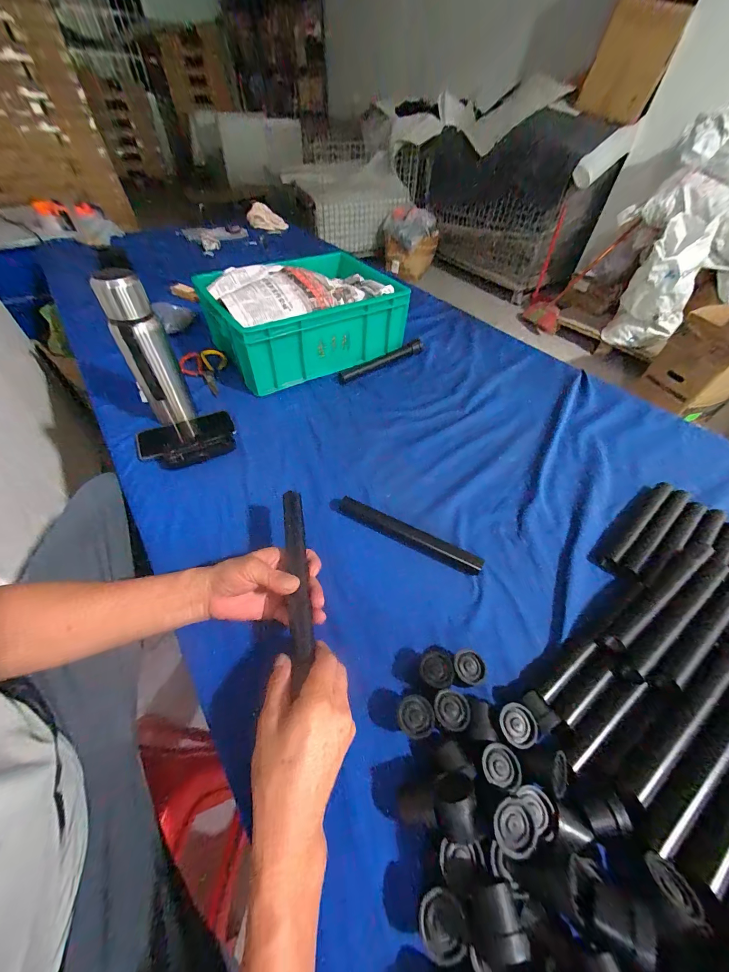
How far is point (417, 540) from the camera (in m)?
0.483
